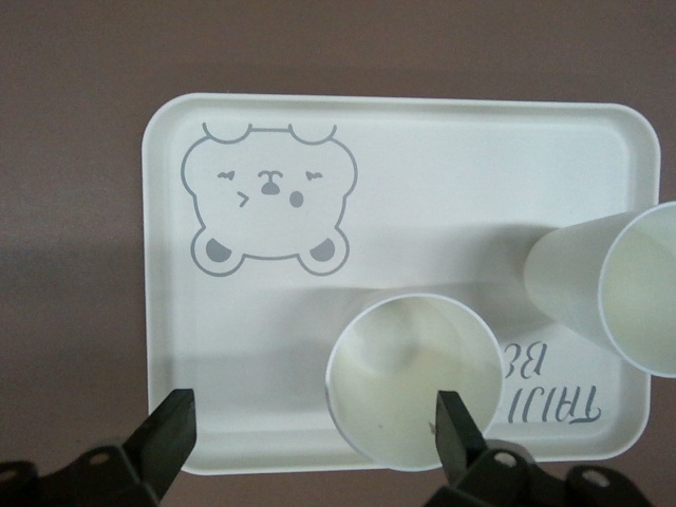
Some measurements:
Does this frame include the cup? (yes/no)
Yes.
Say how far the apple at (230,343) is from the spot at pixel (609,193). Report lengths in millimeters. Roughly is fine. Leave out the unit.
No apple in view.
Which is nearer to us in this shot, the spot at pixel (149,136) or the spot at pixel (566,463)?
spot at pixel (149,136)
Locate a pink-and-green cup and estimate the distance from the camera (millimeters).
Not in view.
